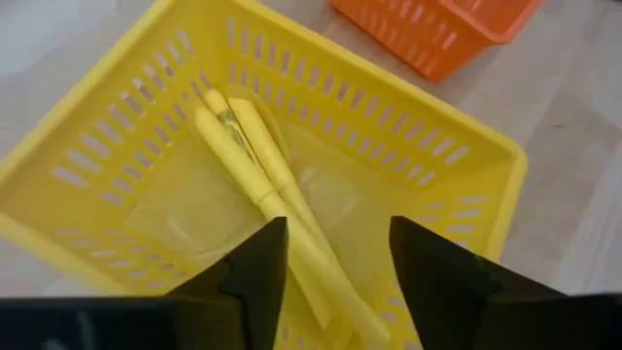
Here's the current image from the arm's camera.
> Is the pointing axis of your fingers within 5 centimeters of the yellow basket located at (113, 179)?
No
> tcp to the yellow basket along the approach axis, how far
2.6 centimeters ahead.
